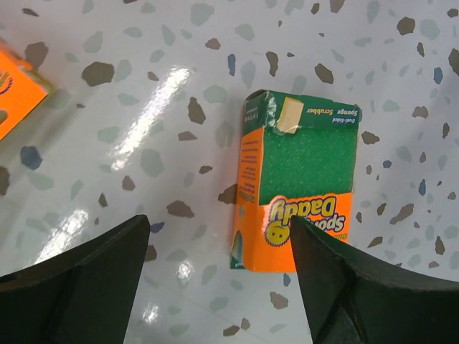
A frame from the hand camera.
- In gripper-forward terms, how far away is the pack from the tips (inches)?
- 1.4 inches
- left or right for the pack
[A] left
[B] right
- B
